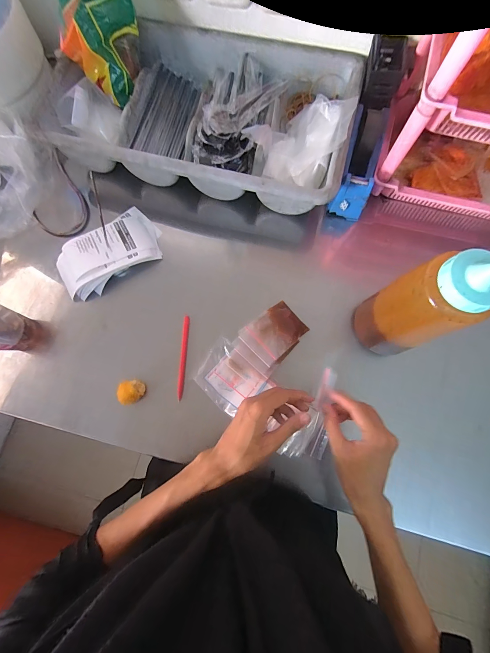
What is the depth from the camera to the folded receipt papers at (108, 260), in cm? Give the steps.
Edge pixels: (61, 280), (158, 229)
Real size parallel to the image plane ≈ 18.7 cm
Apparent size = sqrt((158 - 61)^2 + (280 - 229)^2) = 110 px
Focal length ≈ 290 px
Distance = focal length * real size / apparent size = 290 * 18.7 / 110 = 49.3 cm
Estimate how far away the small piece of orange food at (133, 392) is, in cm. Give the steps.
Edge pixels: (116, 392), (146, 392)
Real size parallel to the image plane ≈ 4.7 cm
Apparent size = 146 - 116 = 30 px
Distance = focal length * real size / apparent size = 290 * 4.7 / 30 = 45.4 cm
